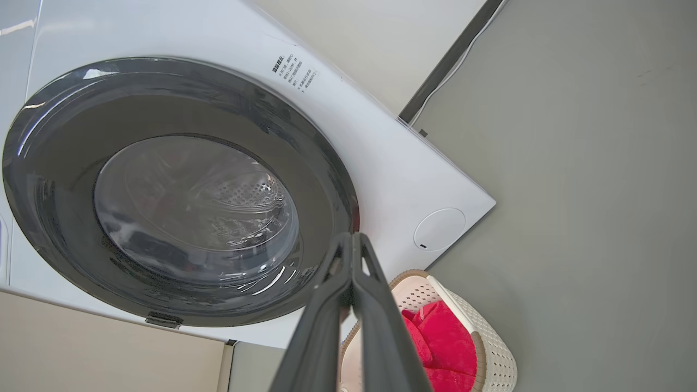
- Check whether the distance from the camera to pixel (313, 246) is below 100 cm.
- Yes.
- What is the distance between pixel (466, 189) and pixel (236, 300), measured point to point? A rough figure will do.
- Straight line: 52 cm.
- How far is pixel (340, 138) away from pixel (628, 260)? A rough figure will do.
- 46 cm
